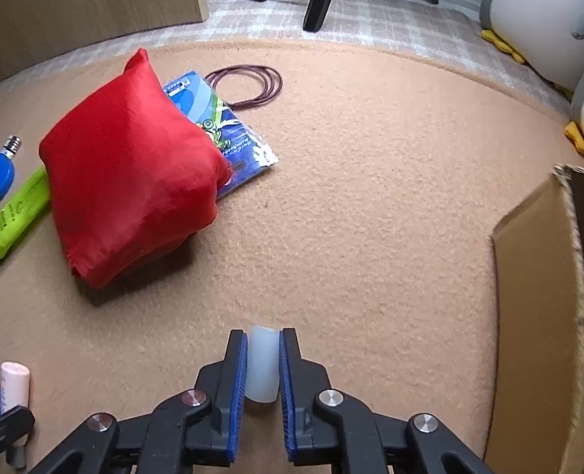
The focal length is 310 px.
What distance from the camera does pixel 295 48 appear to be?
0.694ft

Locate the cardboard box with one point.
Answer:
(534, 312)

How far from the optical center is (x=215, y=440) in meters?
0.059

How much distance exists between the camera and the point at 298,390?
0.259 feet

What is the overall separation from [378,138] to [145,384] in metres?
0.184

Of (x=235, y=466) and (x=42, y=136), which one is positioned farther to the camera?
(x=42, y=136)

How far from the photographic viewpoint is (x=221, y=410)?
0.068 metres

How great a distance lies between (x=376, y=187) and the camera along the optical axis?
0.159 m

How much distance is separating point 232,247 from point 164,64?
18.5cm

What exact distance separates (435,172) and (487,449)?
0.497 ft

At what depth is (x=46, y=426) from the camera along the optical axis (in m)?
0.112

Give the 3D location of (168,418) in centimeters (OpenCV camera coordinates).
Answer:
(-2.9, 4.4, 6.0)

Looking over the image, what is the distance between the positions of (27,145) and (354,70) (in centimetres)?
29.4

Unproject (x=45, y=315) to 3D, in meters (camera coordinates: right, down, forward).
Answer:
(-0.150, 0.046, 0.140)

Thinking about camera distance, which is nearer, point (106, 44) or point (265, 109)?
point (265, 109)

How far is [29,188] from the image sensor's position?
0.162 metres

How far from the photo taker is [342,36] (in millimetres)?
222

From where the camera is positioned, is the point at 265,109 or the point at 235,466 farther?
the point at 265,109

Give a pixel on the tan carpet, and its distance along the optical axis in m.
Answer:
[360, 213], 0.154 m
